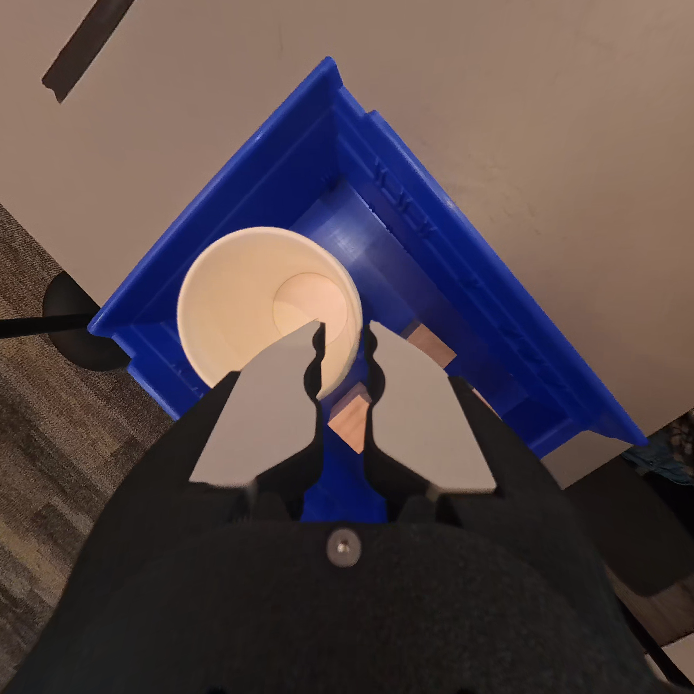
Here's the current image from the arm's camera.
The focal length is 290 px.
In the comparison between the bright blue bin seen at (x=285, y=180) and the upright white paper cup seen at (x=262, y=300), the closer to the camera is the upright white paper cup.
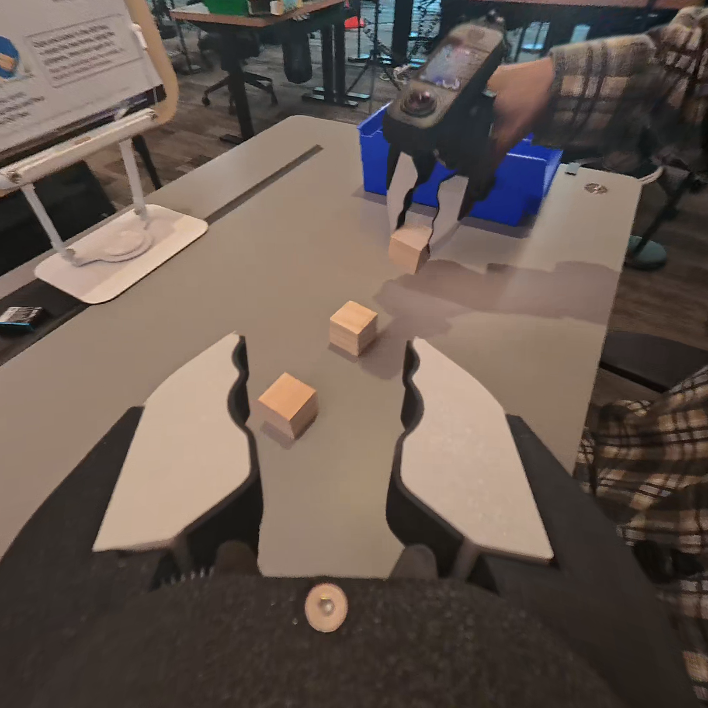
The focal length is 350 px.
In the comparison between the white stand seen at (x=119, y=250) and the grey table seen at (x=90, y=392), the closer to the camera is the grey table.
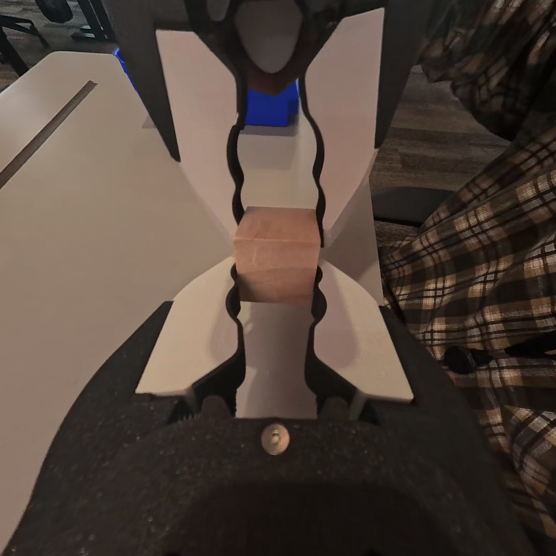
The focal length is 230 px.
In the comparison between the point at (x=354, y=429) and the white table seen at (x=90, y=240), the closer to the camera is the point at (x=354, y=429).
